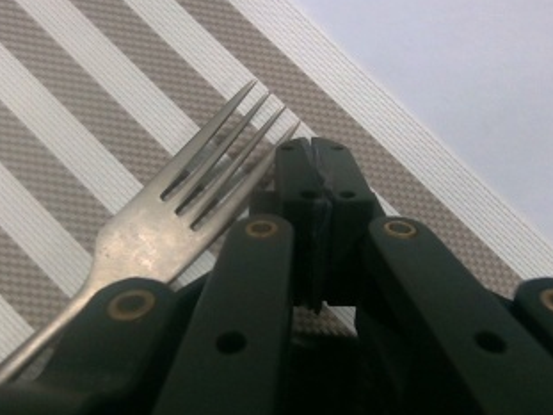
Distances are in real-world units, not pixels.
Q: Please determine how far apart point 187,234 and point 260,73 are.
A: 0.052 m
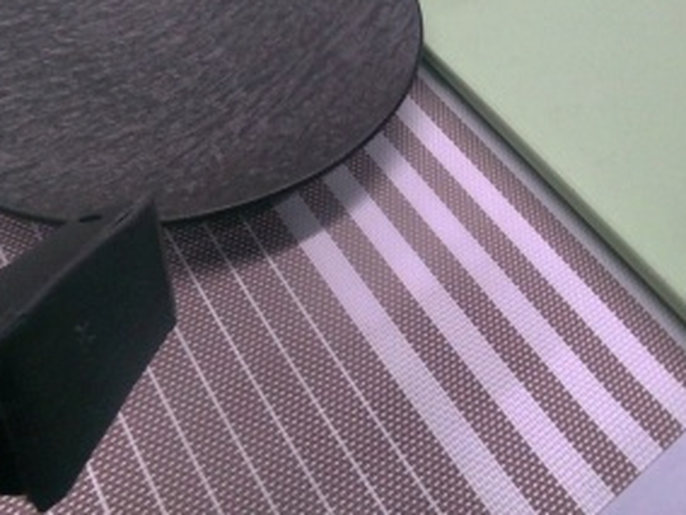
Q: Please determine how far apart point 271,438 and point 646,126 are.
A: 0.200 m
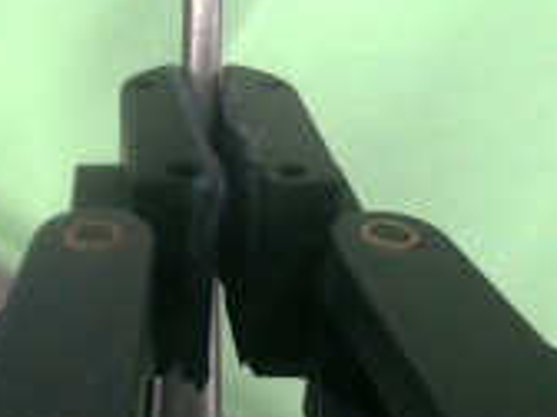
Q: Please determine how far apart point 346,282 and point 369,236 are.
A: 0.008 m
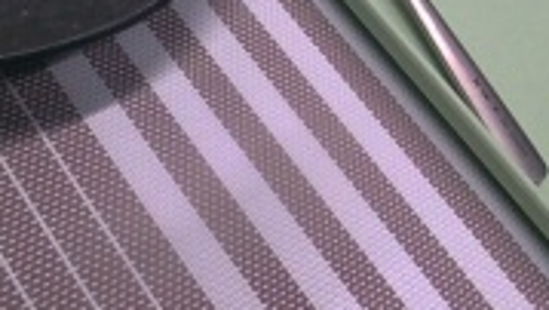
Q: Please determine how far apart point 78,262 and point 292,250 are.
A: 0.057 m
